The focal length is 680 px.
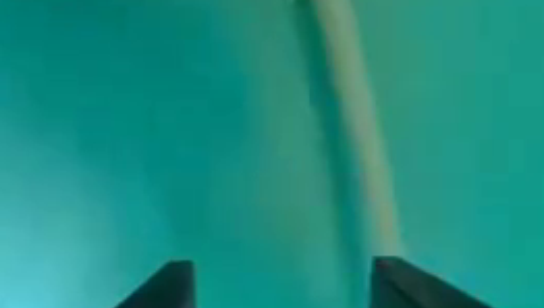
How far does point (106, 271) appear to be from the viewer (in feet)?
0.461

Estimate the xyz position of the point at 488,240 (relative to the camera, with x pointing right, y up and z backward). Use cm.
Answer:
(5.5, -2.2, -18.0)

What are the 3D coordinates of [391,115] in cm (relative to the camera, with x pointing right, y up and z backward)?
(2.5, 0.8, -14.9)

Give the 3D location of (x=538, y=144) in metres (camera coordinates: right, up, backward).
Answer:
(0.064, 0.002, -0.170)

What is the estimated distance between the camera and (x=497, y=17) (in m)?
0.147

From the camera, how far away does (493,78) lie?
0.508ft

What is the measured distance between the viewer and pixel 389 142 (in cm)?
15.3

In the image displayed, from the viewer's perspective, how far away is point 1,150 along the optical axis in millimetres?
121

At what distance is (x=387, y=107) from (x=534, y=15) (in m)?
0.037

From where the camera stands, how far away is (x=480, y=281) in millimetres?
187

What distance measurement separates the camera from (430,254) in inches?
6.89

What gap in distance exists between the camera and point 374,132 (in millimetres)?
150

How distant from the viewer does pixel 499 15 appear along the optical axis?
0.484 ft
